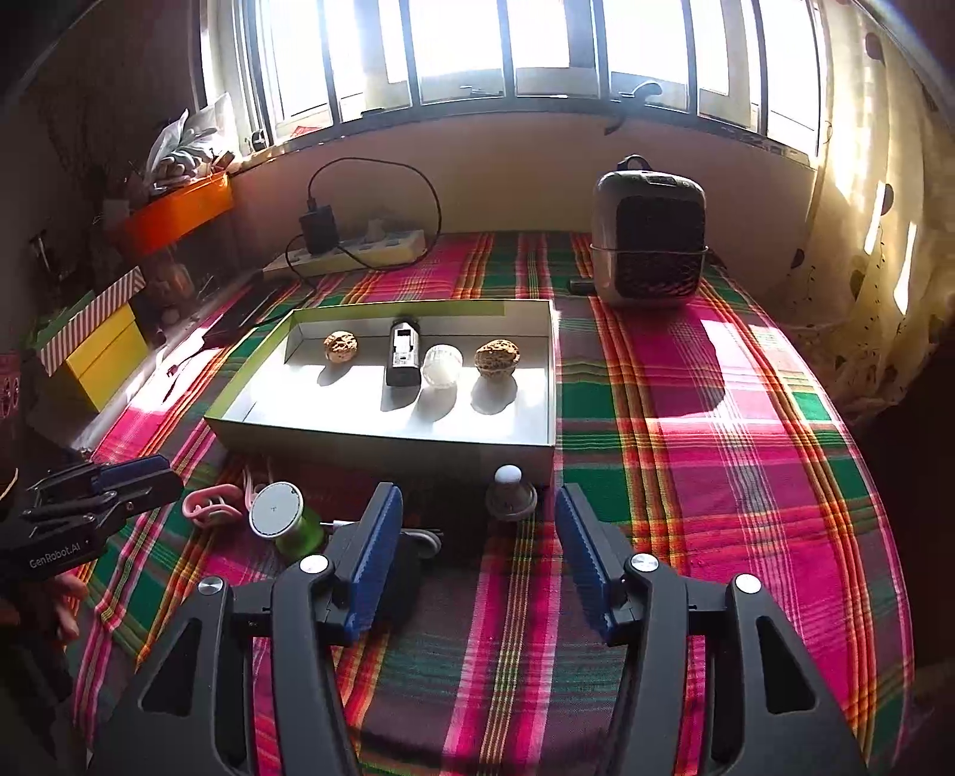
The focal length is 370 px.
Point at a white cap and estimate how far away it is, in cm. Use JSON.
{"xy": [442, 366], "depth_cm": 25.6}
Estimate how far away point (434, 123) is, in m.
0.43
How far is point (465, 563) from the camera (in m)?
0.17
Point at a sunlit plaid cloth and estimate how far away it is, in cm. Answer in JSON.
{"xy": [687, 418], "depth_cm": 22.3}
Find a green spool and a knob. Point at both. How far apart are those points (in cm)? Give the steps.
Green spool: pixel (281, 517), depth ≈ 16.1 cm
Knob: pixel (511, 493), depth ≈ 17.7 cm
Gap across the image ≈ 11.7 cm
Depth gap = 17.7 - 16.1 = 1.6 cm
Distance = √(gap across the image² + depth gap²) = √(11.7² + 1.6²) = 11.8 cm
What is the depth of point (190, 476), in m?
0.22
